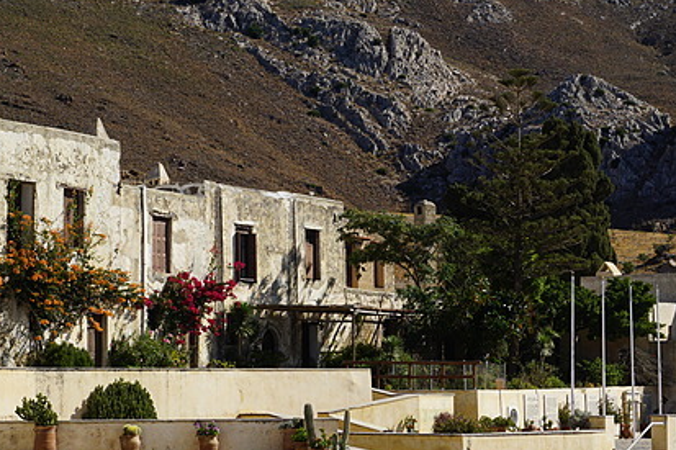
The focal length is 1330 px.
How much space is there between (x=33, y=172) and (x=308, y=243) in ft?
36.1

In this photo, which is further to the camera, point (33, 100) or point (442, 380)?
point (33, 100)

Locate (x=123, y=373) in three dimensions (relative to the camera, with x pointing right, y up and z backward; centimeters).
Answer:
(-448, -311, -2772)

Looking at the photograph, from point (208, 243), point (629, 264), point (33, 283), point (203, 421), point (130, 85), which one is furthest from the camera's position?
point (130, 85)

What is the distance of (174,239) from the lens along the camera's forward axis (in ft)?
113

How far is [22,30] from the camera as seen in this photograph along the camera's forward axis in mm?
78240

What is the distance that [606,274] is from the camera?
43.3 meters

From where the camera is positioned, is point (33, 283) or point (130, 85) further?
point (130, 85)

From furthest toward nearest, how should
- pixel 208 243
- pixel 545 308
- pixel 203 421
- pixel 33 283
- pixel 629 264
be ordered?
pixel 629 264 > pixel 545 308 > pixel 208 243 > pixel 33 283 > pixel 203 421

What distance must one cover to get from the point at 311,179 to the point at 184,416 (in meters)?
47.4

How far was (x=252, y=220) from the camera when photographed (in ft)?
121

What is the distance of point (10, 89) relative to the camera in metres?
67.7

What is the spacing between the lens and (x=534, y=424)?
1265 inches

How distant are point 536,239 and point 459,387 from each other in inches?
346

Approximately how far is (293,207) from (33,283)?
1041 centimetres

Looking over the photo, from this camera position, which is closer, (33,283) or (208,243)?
(33,283)

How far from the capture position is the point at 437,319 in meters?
40.2

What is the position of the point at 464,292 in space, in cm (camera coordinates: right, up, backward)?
(377, -201, -4011)

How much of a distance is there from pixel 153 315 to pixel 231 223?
3.90 metres

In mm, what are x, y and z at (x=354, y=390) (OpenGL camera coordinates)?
(374, -3811, -30761)

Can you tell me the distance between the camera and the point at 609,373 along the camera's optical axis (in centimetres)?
4133

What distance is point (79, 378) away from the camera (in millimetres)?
26909

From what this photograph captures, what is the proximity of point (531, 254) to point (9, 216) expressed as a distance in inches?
745
